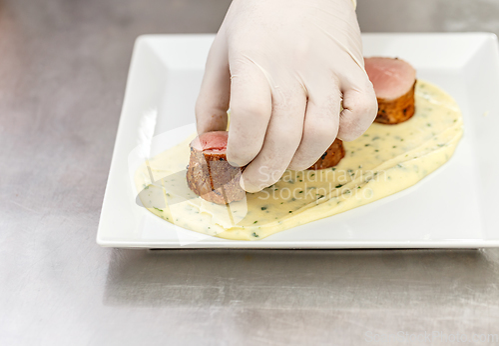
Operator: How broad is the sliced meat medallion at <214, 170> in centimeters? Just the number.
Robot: 3.8
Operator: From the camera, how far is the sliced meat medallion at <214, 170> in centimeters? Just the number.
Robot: 44.4
